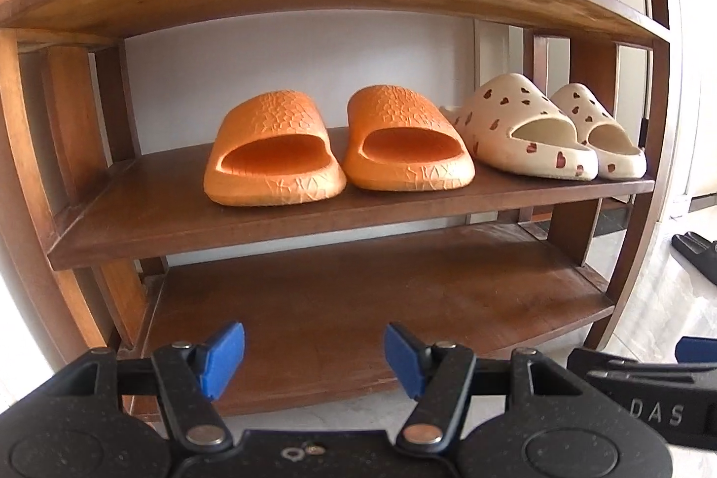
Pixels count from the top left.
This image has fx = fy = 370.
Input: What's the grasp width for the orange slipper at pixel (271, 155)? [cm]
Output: 9.1
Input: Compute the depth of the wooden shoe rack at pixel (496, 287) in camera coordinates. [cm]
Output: 46.4
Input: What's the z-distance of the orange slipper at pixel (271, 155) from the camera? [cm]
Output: 26.6
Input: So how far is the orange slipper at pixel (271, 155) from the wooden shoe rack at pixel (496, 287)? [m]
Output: 0.363
